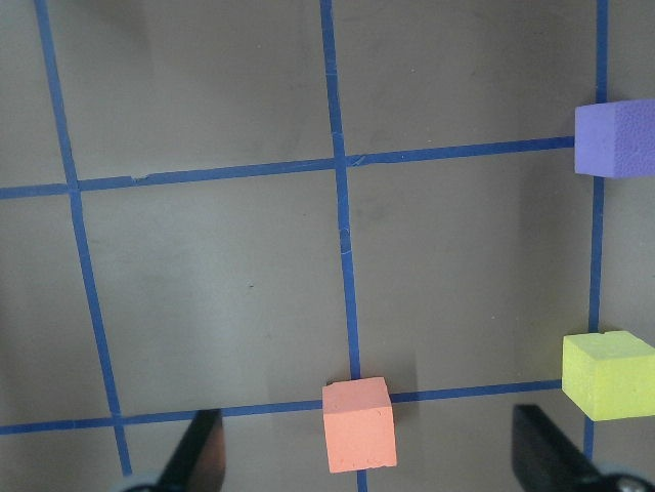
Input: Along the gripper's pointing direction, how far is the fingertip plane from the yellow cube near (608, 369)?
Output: About 25 cm.
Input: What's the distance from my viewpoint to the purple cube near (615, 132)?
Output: About 37 cm.
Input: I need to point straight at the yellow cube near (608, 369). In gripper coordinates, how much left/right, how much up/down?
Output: 23 cm right, then 8 cm down.
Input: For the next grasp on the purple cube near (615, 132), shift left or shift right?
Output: Right.
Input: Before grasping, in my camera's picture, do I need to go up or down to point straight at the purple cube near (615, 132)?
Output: Up.
